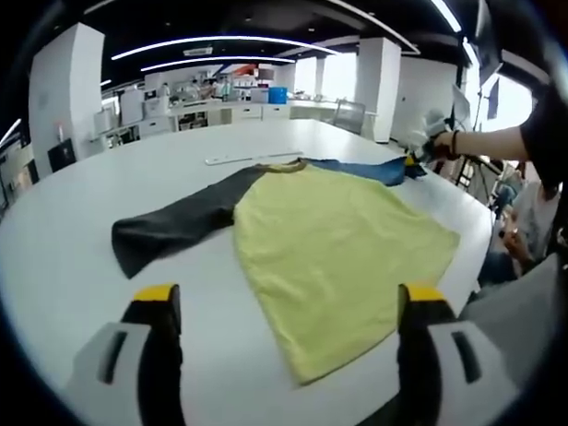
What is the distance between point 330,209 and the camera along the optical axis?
337 mm

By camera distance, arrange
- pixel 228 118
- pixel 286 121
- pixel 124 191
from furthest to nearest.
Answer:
pixel 228 118
pixel 286 121
pixel 124 191

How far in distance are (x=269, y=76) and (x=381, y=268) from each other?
5.672 m

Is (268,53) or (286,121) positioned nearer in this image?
(286,121)

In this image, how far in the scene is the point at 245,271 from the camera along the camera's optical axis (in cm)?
22.4

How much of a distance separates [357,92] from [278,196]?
4661mm

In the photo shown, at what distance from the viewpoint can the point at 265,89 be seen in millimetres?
2476

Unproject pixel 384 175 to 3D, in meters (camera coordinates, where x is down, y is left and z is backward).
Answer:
(-0.099, -0.271, -0.468)

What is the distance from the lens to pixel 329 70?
4513 mm

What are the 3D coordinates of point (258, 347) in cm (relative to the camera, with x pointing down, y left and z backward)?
(12.5, 2.4, -15.0)

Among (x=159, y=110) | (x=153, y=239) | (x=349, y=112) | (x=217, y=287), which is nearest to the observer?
(x=217, y=287)

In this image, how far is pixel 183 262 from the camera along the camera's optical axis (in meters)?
0.227

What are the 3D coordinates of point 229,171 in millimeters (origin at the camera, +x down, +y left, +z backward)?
(-103, 135, -460)

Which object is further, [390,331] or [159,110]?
[159,110]

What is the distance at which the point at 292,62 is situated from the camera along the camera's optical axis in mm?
5268

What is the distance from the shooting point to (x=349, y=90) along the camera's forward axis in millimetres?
4171

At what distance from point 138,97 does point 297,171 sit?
2309mm

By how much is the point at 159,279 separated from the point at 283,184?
0.293 meters

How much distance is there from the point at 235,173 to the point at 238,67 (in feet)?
21.478

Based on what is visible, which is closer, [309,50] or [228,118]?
[228,118]

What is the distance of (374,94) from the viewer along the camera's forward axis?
3.310m

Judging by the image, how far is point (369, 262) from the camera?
0.239 m

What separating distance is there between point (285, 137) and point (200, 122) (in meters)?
4.423
